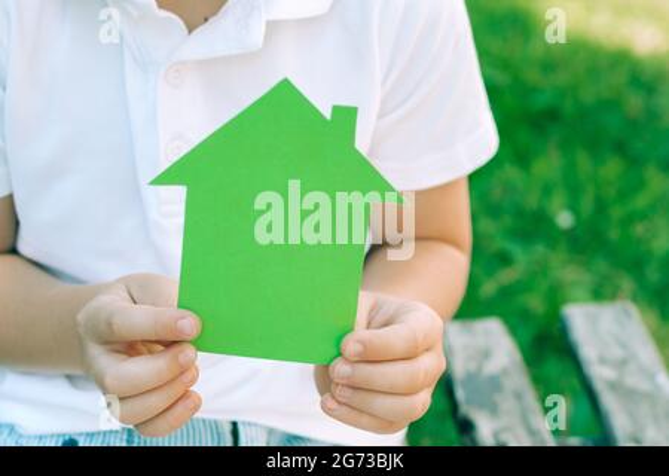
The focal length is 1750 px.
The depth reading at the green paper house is 88.7cm.
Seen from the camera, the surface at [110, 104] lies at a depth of 106.5cm.
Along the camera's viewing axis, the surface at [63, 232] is 109.8cm out.
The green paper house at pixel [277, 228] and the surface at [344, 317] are 6.0cm apart.
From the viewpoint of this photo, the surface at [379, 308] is 101.5cm away.
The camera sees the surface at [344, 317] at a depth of 90.5cm.
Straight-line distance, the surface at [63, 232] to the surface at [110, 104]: 9.1cm.
